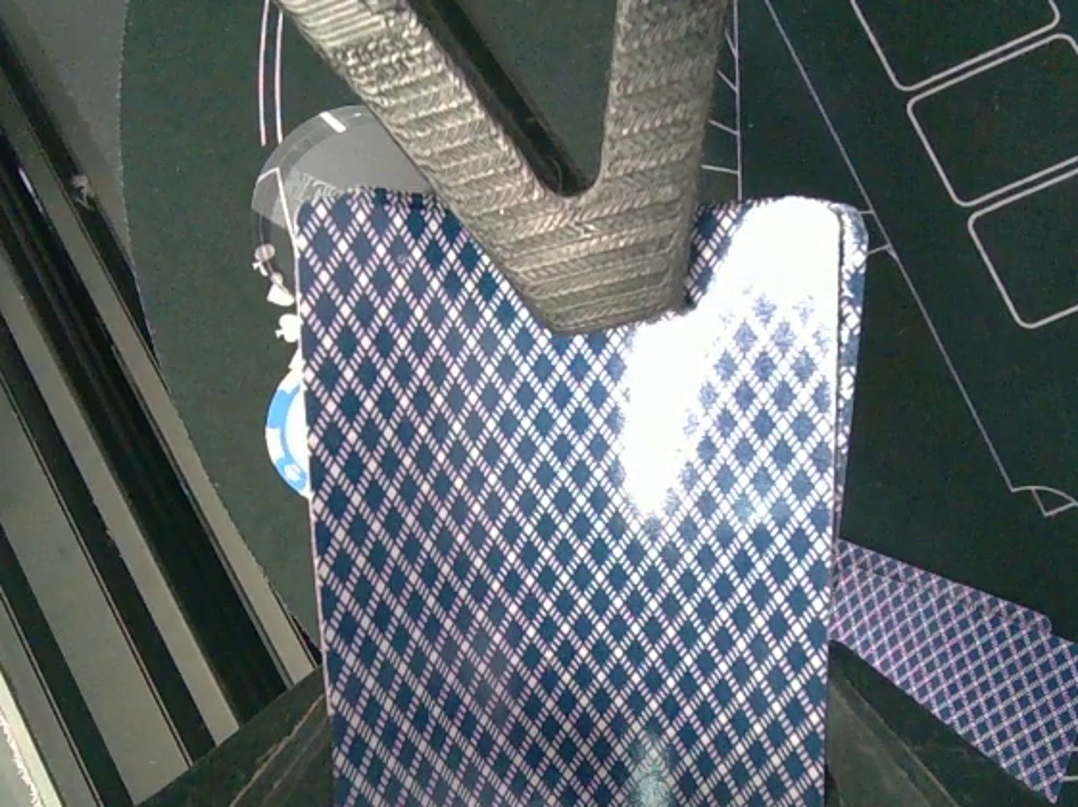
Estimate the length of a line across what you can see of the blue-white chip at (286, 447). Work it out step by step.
Actual size ≈ 2.8 cm
Endpoints: (283, 380), (289, 485)
Size in the image = √((289 - 283)² + (485 - 380)²) = 105 px
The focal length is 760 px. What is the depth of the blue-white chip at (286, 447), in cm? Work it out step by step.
Distance from the camera = focal length · actual size / size in the image = 760 · 2.8 / 105 = 20.3 cm
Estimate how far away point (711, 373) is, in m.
0.08
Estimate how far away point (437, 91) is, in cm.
7.1
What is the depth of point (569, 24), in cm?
21.4
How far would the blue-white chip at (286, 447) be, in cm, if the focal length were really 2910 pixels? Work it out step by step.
Distance from the camera = focal length · actual size / size in the image = 2910 · 2.8 / 105 = 77.6 cm
